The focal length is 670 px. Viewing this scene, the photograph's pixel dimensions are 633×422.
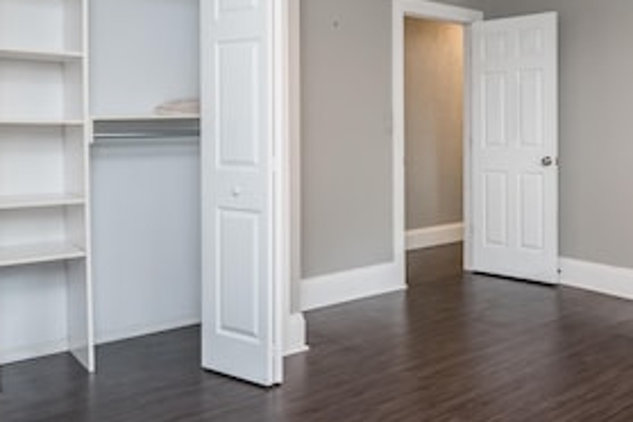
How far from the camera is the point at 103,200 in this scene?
4.34 m

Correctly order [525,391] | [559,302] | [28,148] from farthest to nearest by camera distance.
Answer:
1. [559,302]
2. [28,148]
3. [525,391]

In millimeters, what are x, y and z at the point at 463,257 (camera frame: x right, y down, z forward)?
(1420, 435, 6298)

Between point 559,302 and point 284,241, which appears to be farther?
point 559,302

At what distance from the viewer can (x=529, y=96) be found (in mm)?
5283

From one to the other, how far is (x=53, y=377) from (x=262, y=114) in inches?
69.5

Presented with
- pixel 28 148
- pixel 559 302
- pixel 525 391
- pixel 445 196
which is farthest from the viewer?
pixel 445 196

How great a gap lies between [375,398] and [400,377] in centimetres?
28

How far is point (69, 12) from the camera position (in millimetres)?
3994

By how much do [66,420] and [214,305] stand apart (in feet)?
2.75

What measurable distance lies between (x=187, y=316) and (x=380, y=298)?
1394mm

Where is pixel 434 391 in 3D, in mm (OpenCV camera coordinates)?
(603, 882, 3382)

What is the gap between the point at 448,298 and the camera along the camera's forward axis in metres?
5.12

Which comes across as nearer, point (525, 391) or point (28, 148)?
point (525, 391)

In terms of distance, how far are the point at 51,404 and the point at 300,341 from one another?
1.28 metres

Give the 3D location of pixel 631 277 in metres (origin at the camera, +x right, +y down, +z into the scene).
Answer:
(2.38, 0.51, 4.81)

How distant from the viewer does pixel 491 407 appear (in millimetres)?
3148

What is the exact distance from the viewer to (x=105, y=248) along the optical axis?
4.36 m

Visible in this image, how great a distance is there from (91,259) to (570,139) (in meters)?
3.57

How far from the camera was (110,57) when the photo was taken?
14.0ft

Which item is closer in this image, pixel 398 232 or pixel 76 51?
pixel 76 51

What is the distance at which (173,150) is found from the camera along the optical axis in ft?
14.9

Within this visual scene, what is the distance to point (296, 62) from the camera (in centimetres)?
399
